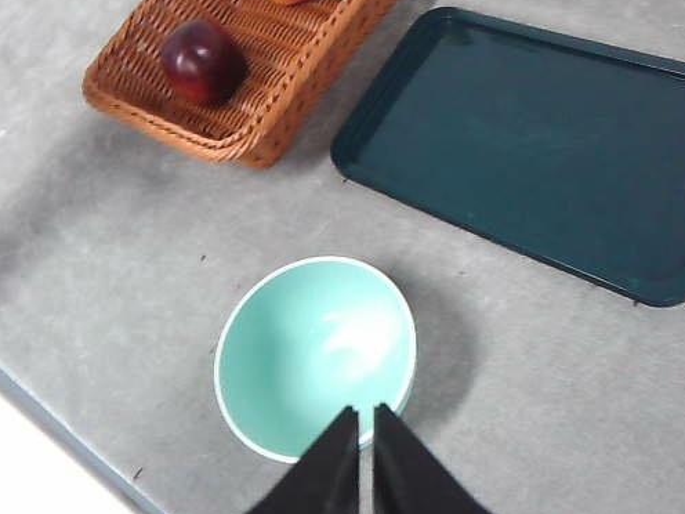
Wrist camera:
1. For the dark green tray at (560, 147), the stationary target, which direction must the teal bowl at (315, 354) be moved horizontally in the image?
right
2. in the photo, which way should the gripper shift sideways to get in line with the wicker basket at (261, 127)?
left
3. If the robot picked up the teal bowl at (315, 354), which horizontal direction would it need to carry it to reach the plum?
left
4. with the plum as reference, is the teal bowl at (315, 354) up or down in the image
down
5. The teal bowl at (315, 354) doesn't move. Which direction in the frame, up or down, does the dark green tray at (560, 147) have to travel to reach it?
down
